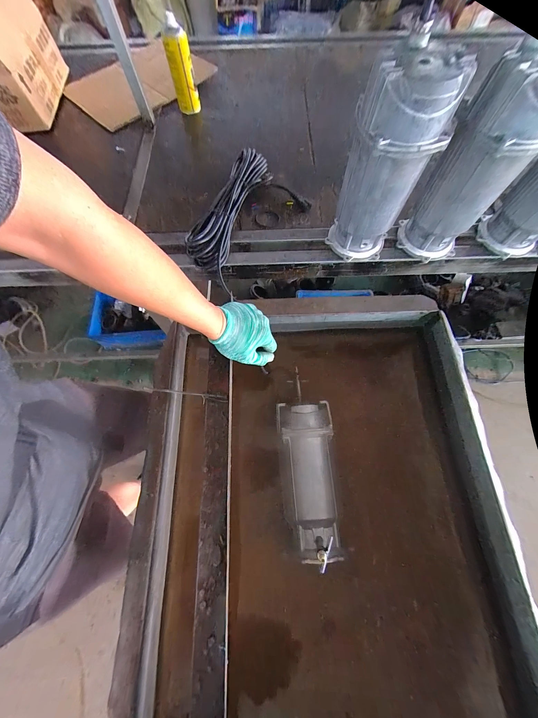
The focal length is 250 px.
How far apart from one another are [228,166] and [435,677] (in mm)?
1380

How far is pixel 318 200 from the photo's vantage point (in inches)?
26.45

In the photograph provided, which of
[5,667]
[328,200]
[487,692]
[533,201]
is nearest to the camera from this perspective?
[487,692]

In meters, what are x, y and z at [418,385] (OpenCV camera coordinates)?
(0.316, 0.057, 0.537)

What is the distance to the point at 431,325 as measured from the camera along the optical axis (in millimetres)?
544

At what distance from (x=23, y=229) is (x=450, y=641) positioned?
0.782 meters

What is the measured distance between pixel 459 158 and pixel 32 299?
79.36 inches

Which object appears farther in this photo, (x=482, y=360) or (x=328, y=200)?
(x=482, y=360)

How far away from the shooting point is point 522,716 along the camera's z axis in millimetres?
348

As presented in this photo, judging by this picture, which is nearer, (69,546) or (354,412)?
(69,546)

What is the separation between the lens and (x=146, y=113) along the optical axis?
0.805m

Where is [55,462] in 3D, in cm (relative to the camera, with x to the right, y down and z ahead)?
(-28.2, 13.7, 33.4)

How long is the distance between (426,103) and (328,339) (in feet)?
1.405

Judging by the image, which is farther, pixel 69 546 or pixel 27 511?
pixel 69 546

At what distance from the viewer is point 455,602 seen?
42.9 centimetres

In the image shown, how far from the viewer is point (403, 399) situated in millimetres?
543

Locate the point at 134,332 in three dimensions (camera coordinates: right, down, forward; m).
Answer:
(-0.690, -0.134, 1.298)

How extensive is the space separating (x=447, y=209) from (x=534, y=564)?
5.175ft

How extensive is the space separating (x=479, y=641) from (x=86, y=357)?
147.5 cm

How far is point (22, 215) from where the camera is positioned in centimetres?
19.2

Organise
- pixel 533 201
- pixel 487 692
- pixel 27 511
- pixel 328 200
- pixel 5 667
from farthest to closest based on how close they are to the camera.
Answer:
1. pixel 5 667
2. pixel 328 200
3. pixel 533 201
4. pixel 487 692
5. pixel 27 511

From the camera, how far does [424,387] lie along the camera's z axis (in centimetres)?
53.0

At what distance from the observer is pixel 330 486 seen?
0.507 m
